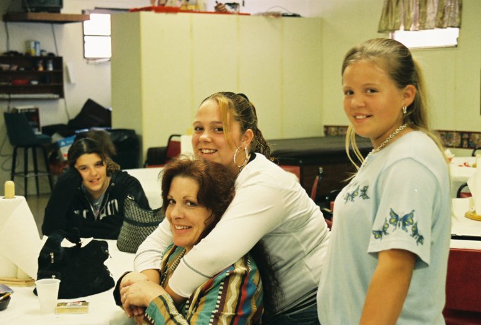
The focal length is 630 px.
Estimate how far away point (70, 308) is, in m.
2.221
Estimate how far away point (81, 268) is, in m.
2.398
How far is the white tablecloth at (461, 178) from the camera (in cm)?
486.7
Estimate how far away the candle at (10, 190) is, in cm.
254.5
